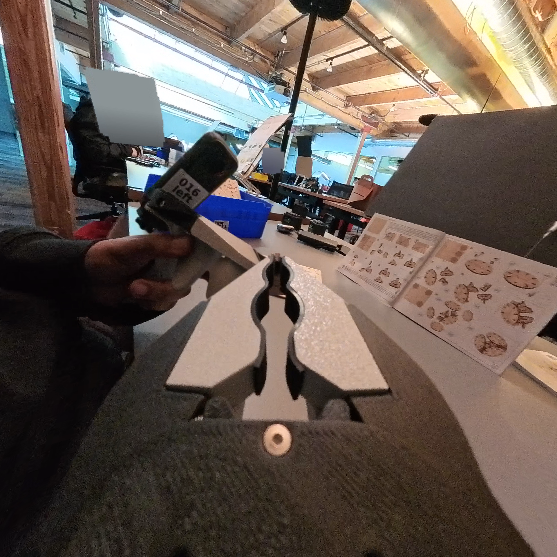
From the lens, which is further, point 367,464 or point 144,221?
point 144,221

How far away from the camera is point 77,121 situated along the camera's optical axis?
1.629 meters

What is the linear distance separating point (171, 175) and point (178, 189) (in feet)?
0.048

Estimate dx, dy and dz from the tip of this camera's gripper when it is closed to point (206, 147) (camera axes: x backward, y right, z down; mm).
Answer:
(-80, -71, -116)

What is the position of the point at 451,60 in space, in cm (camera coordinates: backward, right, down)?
(-293.5, 217.0, -273.8)

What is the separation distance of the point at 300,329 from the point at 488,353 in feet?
1.376

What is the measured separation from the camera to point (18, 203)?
94.52 inches

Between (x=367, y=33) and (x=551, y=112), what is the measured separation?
179.82 inches

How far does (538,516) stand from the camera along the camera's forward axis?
17.6 centimetres

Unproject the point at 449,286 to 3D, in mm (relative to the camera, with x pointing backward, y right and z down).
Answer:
(-410, 300, 13)

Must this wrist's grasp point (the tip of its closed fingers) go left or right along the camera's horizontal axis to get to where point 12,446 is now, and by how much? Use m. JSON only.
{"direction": "left", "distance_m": 0.140}

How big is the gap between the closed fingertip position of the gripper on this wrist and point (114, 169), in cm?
221.8

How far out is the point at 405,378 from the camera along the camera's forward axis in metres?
0.067

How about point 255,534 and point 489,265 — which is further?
point 489,265

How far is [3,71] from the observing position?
392.4 cm

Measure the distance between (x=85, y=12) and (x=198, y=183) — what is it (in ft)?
24.031

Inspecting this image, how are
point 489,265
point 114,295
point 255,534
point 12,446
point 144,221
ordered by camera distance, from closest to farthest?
point 255,534 < point 12,446 < point 114,295 < point 144,221 < point 489,265

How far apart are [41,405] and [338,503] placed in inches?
7.61

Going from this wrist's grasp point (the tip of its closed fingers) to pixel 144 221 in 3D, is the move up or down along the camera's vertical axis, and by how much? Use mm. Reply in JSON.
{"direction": "up", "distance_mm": 46}

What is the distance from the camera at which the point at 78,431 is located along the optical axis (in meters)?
0.153

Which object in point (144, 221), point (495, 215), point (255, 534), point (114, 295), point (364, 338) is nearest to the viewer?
point (255, 534)

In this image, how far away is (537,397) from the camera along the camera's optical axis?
1.020 ft

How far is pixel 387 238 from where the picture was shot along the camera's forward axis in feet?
1.735

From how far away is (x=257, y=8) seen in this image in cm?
408.3

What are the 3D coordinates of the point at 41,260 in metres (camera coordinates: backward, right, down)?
(-0.199, -0.202, -0.015)

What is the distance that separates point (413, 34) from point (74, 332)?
13.053 ft

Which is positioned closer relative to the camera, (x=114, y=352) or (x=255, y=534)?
(x=255, y=534)
